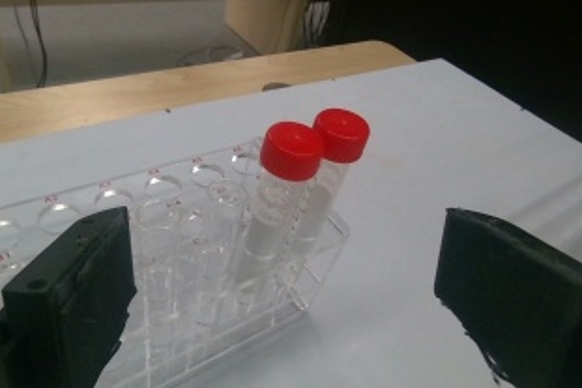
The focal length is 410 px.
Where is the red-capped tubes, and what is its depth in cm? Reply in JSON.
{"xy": [292, 156], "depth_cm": 13.4}
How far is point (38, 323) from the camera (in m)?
0.063
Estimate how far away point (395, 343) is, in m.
0.238
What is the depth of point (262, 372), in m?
0.214
